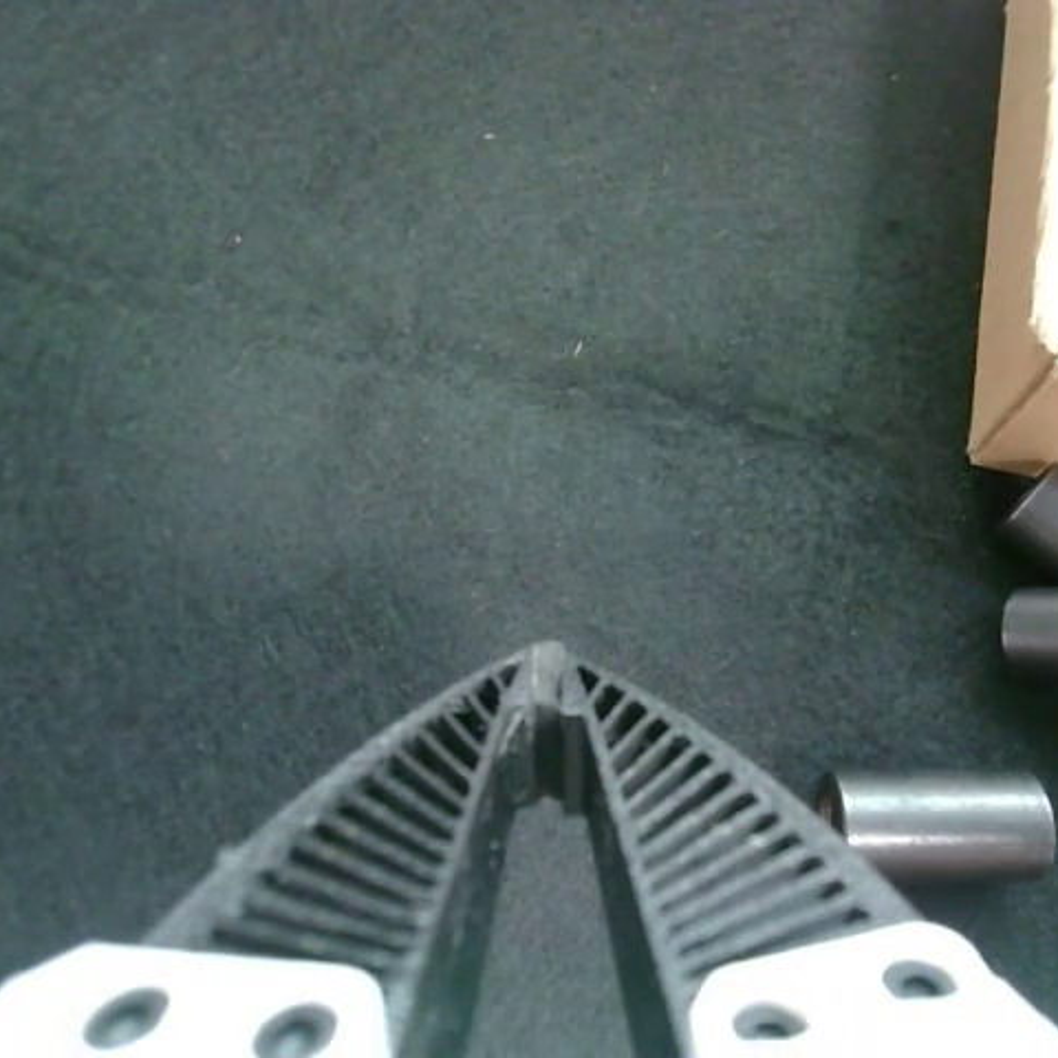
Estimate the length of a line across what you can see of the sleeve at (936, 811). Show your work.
True size ≈ 1.8 cm
Endpoints: (936, 878), (937, 775)
Apparent size = √((937 − 936)² + (878 − 775)²) = 103 px
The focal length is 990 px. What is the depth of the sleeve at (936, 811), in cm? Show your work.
Distance = focal length × true size / apparent size = 990 × 1.8 / 103 = 17.3 cm
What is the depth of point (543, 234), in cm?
24.3
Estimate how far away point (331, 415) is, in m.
0.220
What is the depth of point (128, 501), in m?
0.210
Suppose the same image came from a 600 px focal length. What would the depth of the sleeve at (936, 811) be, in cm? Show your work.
Distance = focal length × true size / apparent size = 600 × 1.8 / 103 = 10.5 cm
